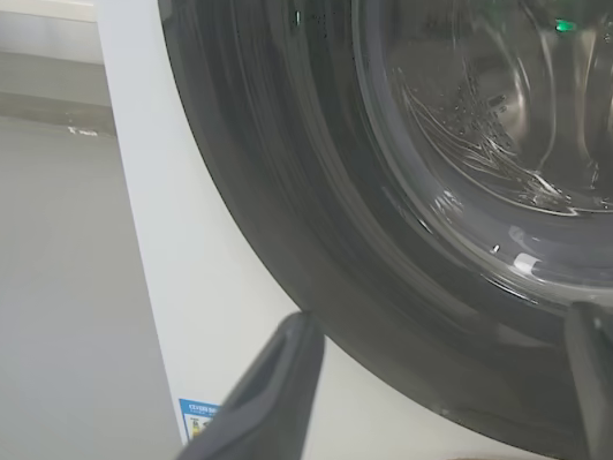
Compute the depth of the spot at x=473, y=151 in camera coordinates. About 36.9 centimeters
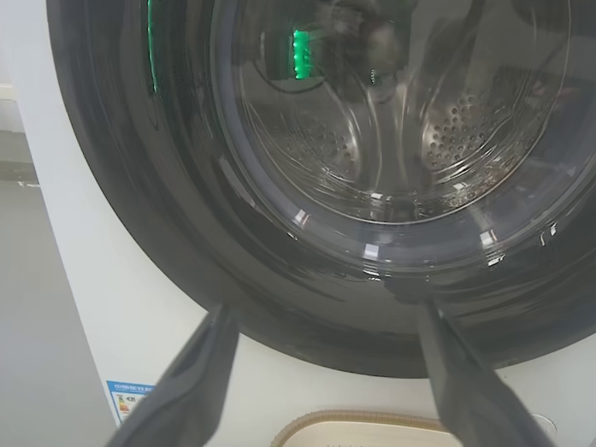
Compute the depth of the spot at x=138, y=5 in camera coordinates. About 28.4 centimeters
